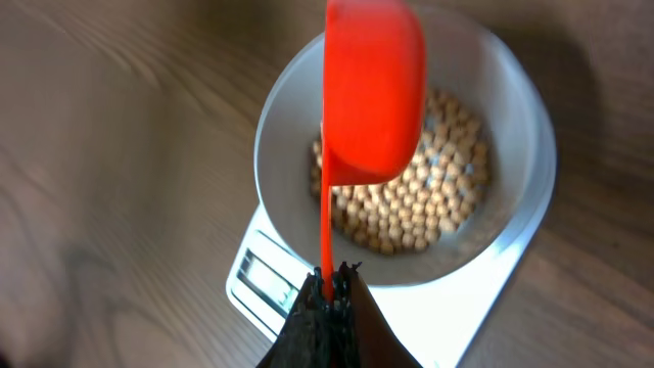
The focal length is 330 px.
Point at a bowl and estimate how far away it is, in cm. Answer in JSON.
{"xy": [475, 71], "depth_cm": 14.7}
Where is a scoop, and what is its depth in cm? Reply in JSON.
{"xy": [373, 73], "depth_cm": 9.1}
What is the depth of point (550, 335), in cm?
17.3
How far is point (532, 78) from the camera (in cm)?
19.6
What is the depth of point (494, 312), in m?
0.185
